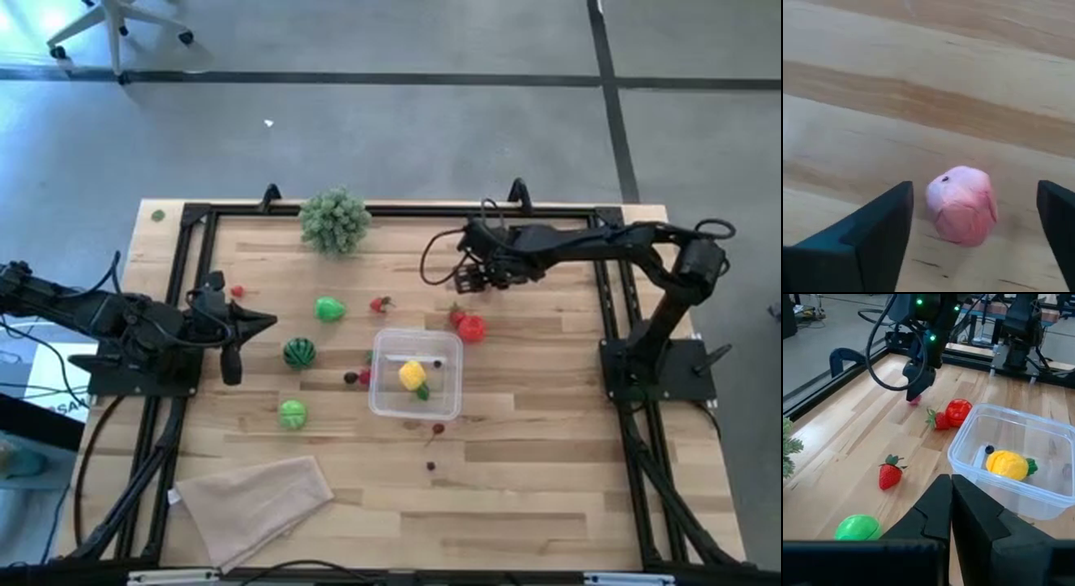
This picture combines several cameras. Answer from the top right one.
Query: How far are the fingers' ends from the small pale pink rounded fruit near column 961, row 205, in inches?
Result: Something like 0.5in.
